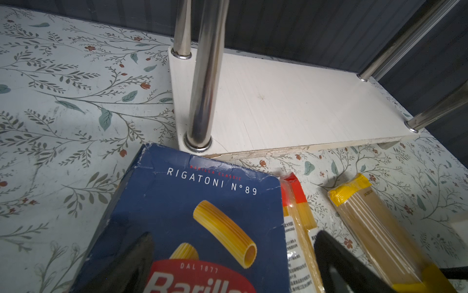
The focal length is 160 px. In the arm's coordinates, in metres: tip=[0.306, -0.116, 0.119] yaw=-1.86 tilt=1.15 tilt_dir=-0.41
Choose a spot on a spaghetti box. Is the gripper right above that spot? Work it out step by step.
Spaghetti box: pixel (190, 230)
Where the gripper would land: (218, 253)
Error right in the picture ≈ -0.023 m
Error up in the picture ≈ 0.014 m
Picture right, in the arm's axes = (cos(yaw), sin(yaw)) = (cos(-1.86), sin(-1.86)) = (-0.285, -0.958)
Picture up, in the arm's axes = (-sin(yaw), cos(yaw)) = (0.958, -0.285)
Move = error right × picture right + error up × picture up = -0.023 × (-0.285, -0.958) + 0.014 × (0.958, -0.285) = (0.020, 0.018) m
New position = tip + move = (0.306, -0.116) + (0.020, 0.018) = (0.326, -0.098) m
Distance to move = √(0.020² + 0.018²) = 0.027 m
Lined up (within 0.02 m)? 0.027 ≥ 0.02, so no
